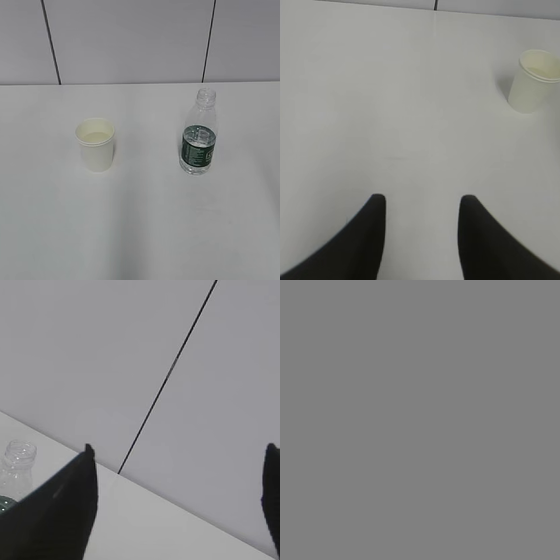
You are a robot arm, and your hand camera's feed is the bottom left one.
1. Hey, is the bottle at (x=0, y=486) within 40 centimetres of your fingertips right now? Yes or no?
Yes.
